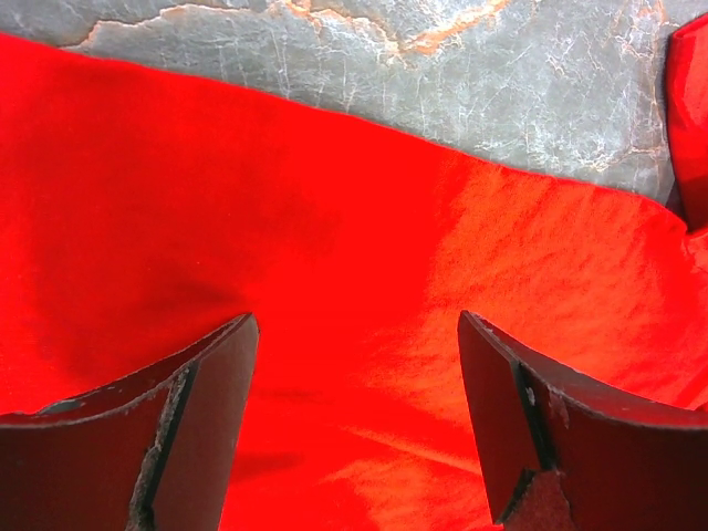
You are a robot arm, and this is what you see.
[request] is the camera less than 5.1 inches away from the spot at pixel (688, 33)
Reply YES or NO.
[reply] NO
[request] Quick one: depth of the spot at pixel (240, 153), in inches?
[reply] 5.2 inches
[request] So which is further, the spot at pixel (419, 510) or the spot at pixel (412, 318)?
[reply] The spot at pixel (419, 510)
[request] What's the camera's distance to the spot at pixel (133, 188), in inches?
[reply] 4.8 inches
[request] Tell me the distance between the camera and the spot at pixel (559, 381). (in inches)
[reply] 3.3 inches
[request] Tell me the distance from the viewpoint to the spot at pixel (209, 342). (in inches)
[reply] 4.4 inches
